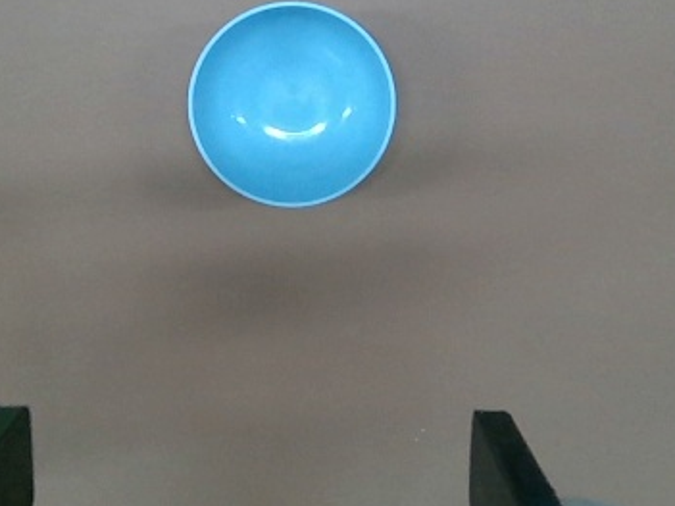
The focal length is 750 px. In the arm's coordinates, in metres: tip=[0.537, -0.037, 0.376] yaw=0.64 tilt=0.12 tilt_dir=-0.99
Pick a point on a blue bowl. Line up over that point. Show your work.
Blue bowl: at (293, 102)
Going straight down, the gripper lands at: (291, 123)
Offset right in the picture ≈ 0.002 m
Offset up in the picture ≈ 0.014 m
Picture right, in the arm's axes = (cos(yaw), sin(yaw)) = (cos(0.64), sin(0.64)) = (0.802, 0.597)
Picture up, in the arm's axes = (-sin(yaw), cos(yaw)) = (-0.597, 0.802)
Move = offset right × picture right + offset up × picture up = 0.002 × (0.802, 0.597) + 0.014 × (-0.597, 0.802) = (-0.007, 0.012) m
New position = tip + move = (0.537, -0.037) + (-0.007, 0.012) = (0.530, -0.025) m
Length of the move = √((-0.007)² + 0.012²) = 0.014 m
Lined up before the move (within 0.02 m)? 0.014 < 0.02, so yes
